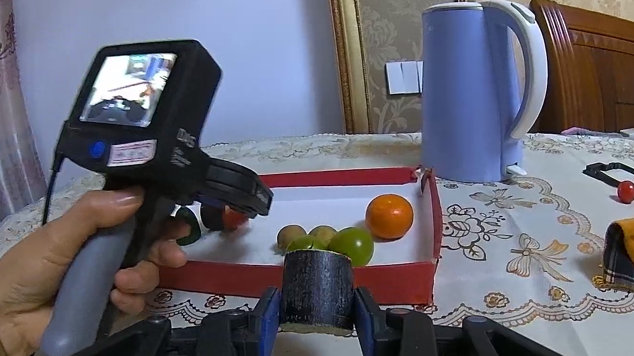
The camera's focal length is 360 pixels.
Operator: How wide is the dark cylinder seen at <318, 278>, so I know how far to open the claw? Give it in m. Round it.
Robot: About 0.03 m.
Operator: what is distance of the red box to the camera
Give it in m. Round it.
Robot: 0.41 m.
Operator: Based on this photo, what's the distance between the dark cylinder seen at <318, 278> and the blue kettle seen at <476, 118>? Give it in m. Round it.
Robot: It comes to 0.36 m.
